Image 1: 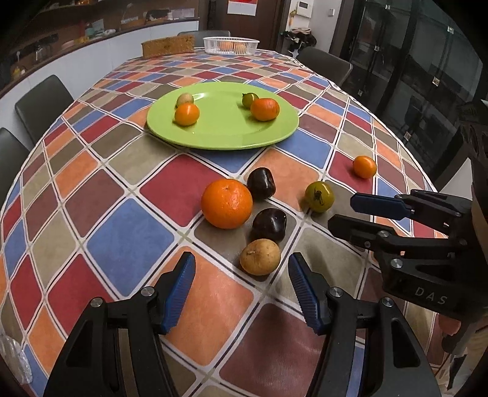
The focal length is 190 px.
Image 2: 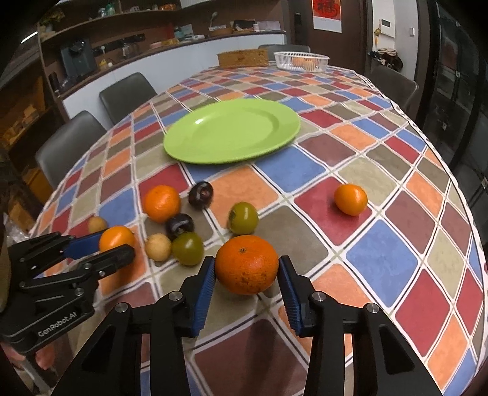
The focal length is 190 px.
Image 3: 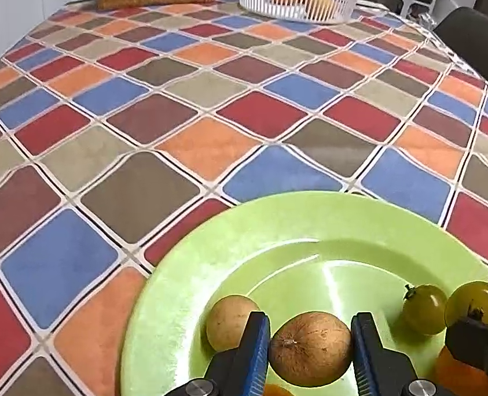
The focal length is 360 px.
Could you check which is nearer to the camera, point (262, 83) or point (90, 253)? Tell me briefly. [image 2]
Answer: Point (90, 253) is closer to the camera.
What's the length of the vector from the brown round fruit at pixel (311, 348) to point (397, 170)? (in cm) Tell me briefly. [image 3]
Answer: About 22.6 centimeters apart.
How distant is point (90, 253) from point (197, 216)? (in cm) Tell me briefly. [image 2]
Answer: approx 12.0 centimeters
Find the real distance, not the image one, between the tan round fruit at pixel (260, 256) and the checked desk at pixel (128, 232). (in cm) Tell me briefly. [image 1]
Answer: Close to 11.3 centimeters.
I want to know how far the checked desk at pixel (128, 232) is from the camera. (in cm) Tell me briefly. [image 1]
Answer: The checked desk at pixel (128, 232) sits about 14.1 centimeters away.
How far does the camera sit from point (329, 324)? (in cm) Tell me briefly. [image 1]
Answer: 6.1 centimeters.
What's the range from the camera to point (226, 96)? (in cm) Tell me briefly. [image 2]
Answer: It's roughly 42.6 centimeters from the lens.
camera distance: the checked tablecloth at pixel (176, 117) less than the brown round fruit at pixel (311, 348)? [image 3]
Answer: no
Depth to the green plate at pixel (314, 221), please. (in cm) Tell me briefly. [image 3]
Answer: Roughly 21.3 centimeters.
